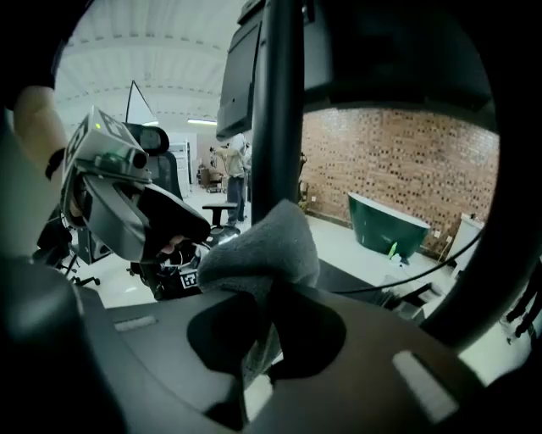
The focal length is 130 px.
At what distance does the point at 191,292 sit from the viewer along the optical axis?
0.364m

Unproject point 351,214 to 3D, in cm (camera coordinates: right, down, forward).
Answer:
(121.4, -3.8, 176.3)

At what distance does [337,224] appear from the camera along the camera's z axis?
2379 millimetres

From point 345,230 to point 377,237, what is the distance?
2.350 feet

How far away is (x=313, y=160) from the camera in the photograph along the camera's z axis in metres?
2.440

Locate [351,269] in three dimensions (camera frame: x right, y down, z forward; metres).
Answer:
(0.875, 0.582, 1.196)

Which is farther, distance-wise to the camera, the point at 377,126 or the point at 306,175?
the point at 306,175

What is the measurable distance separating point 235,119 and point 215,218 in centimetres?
59.3

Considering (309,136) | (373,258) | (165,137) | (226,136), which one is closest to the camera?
(226,136)

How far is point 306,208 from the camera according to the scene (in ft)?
9.278

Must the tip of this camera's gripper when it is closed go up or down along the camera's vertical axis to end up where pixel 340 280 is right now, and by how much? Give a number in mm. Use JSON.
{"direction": "down", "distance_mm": 130}

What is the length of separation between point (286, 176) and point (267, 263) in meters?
0.078

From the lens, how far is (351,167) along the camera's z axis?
6.435 feet

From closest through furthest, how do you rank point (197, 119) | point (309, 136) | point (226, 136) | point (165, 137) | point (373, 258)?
point (226, 136) → point (165, 137) → point (373, 258) → point (309, 136) → point (197, 119)

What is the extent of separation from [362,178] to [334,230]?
1.036m

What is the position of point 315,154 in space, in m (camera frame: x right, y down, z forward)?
(0.901, -1.267, 2.386)

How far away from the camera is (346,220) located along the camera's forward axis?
2257mm

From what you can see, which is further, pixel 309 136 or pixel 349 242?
pixel 309 136

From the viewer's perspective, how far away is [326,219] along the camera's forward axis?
2547 mm

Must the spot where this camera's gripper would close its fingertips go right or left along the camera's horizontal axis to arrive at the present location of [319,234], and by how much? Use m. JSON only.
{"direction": "right", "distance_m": 0.799}

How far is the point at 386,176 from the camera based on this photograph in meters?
1.586

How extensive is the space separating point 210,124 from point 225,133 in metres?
4.319

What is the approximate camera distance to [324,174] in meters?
2.355

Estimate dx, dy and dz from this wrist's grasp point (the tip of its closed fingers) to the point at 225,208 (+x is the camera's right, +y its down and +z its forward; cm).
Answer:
(-27.1, -9.9, 64.1)

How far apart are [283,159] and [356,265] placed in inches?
63.67

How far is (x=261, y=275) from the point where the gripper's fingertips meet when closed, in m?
0.010

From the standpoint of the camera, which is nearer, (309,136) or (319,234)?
(319,234)
